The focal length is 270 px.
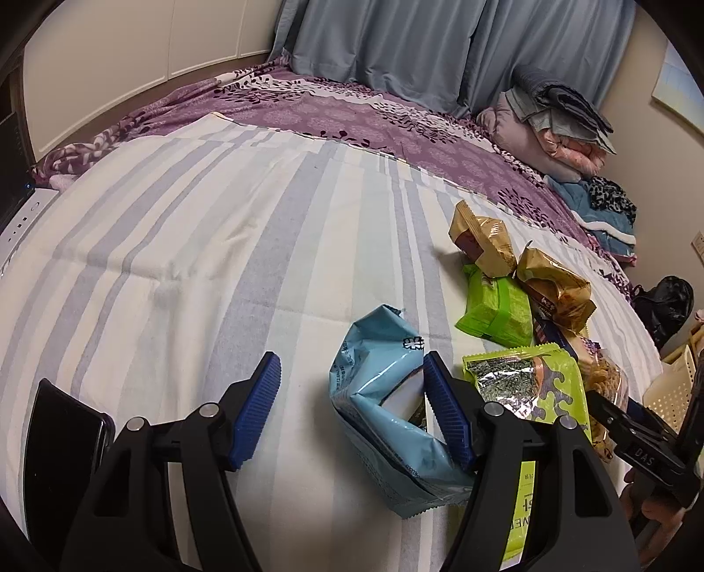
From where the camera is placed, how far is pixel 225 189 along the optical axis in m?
0.245

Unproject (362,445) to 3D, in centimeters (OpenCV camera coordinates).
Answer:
(0.6, 6.5, 9.9)

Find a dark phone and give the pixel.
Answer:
(61, 435)

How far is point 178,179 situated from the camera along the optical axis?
242 mm

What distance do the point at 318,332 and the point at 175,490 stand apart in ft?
0.436

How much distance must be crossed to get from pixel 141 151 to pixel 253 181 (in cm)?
21.9

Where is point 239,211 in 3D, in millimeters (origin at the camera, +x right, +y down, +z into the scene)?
(-100, -70, 226)

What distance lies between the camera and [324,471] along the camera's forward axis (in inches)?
4.75

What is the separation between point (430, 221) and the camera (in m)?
0.299

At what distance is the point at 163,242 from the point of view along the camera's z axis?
0.181m

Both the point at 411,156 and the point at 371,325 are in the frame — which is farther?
the point at 411,156

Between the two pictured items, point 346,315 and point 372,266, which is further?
point 372,266

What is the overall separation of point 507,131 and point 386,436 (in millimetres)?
1426

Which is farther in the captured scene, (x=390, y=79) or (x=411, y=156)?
(x=390, y=79)

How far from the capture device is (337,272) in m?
0.207

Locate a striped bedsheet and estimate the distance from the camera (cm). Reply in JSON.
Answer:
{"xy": [219, 246], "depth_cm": 19.2}

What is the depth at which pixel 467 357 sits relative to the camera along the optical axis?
0.527ft

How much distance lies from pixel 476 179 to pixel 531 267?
0.572 meters

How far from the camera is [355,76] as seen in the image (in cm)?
104.8

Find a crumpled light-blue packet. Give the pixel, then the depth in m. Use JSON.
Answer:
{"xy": [378, 396], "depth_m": 0.091}
